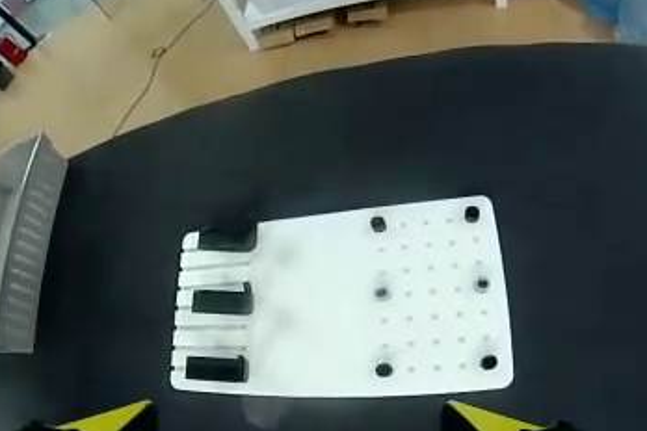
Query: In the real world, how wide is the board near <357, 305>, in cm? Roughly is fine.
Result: about 16 centimeters
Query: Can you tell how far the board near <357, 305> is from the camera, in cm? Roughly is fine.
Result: about 32 centimeters
